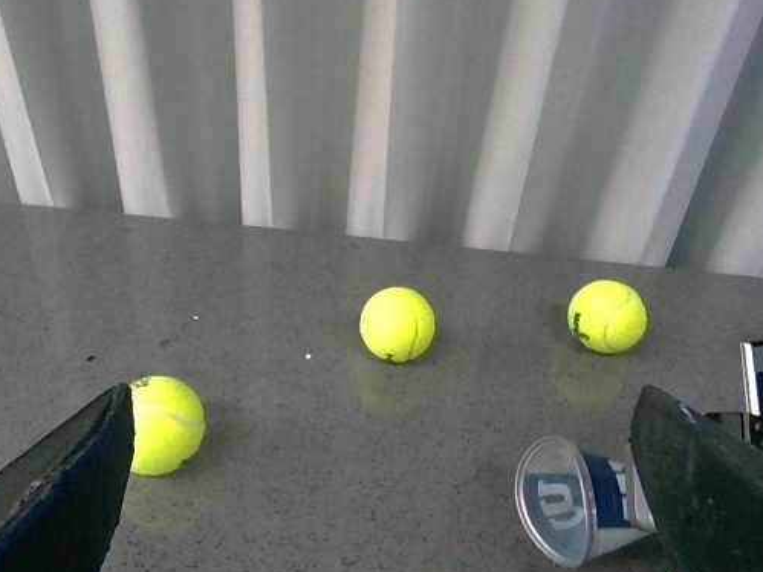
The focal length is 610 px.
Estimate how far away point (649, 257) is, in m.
0.733
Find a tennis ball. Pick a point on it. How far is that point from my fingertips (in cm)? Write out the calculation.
Where the fingertips would meet: at (375, 411), depth ≈ 10.2 cm
Tennis ball: at (606, 311), depth ≈ 55.5 cm
Forward = object depth - fingertip depth = 55.5 - 10.2 = 45.3 cm
Right of the fingertips ≈ 25.1 cm
Down from the fingertips ≈ 0.5 cm
Distance = √(forward² + right² + down²) = √(45.3² + 25.1² + 0.5²) = 51.8 cm
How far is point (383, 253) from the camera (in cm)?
74.2
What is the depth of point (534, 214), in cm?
72.4
